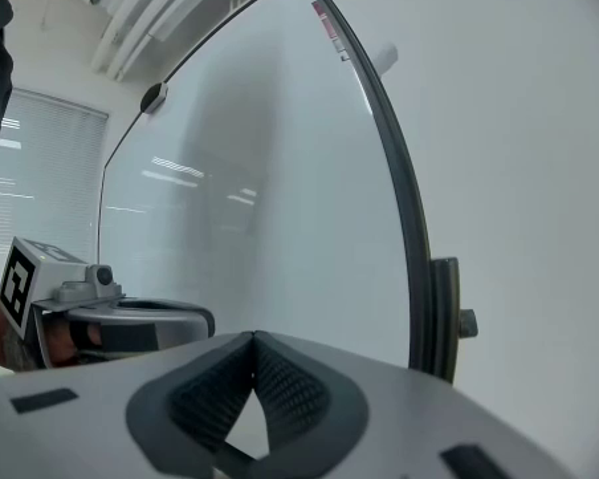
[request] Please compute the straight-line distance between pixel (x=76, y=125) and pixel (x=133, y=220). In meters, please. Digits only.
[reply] 1.385
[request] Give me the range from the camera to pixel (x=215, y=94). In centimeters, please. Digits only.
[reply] 30.7
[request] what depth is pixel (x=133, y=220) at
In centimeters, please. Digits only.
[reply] 45.7
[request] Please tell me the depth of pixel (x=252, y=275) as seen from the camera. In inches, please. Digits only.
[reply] 9.8
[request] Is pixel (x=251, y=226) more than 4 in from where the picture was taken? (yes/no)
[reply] yes
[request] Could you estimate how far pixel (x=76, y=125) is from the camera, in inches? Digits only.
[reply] 30.0
